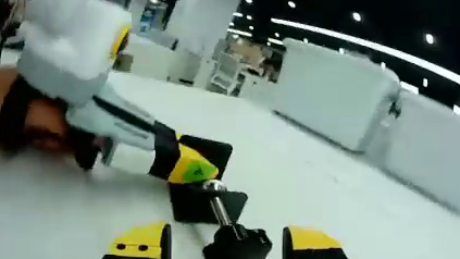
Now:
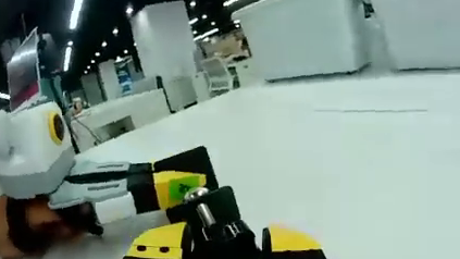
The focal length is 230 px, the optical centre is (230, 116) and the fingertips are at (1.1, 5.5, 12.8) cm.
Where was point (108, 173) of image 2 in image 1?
[133, 117]
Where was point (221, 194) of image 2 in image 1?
[235, 197]
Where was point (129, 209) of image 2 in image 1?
[144, 167]
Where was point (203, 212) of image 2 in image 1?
[219, 207]
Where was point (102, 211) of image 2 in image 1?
[120, 156]
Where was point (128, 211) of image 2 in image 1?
[142, 169]
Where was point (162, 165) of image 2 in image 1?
[190, 142]
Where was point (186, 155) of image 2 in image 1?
[214, 144]
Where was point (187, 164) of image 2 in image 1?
[209, 153]
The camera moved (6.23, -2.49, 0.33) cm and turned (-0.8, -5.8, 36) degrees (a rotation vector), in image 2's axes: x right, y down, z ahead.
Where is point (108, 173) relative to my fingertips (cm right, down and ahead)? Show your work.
In image 1: (133, 117)
Lens distortion: too large to triangulate
Depth by eye: about 17.6 cm
Right of the camera: about -10.6 cm
Down from the camera: about 5.0 cm
Offset = (right, down, depth) - fingertips = (-10.6, 5.0, 17.6) - (1.1, 5.5, 12.8) = (-11.7, -0.5, 4.8) cm
Between the fingers? no
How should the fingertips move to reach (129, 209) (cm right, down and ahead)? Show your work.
In image 1: (144, 167)
Lens distortion: too large to triangulate
Depth by eye: about 14.9 cm
Right of the camera: about -7.4 cm
Down from the camera: about 6.9 cm
Offset = (right, down, depth) - fingertips = (-7.4, 6.9, 14.9) - (1.1, 5.5, 12.8) = (-8.5, 1.4, 2.1) cm
Between the fingers? no
